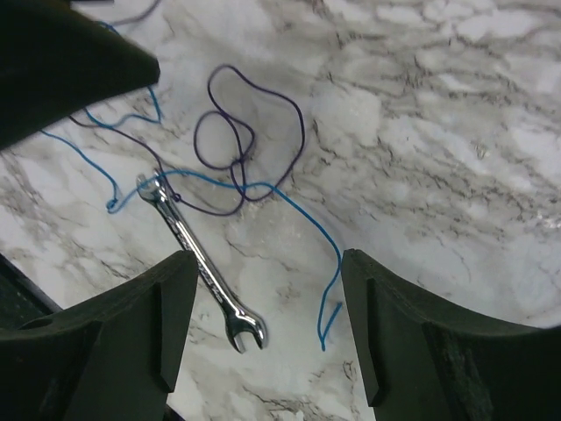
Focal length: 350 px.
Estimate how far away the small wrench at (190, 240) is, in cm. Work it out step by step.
Physical size ≈ 12.7 cm
Endpoints: (153, 180), (246, 331)
Size in the image = √((246 - 153)² + (331 - 180)²) = 177 px
Depth = focal length · physical size / size in the image = 350 · 12.7 / 177 = 25.1 cm
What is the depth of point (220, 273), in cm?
24.2
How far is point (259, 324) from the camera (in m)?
0.233
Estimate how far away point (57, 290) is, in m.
0.301
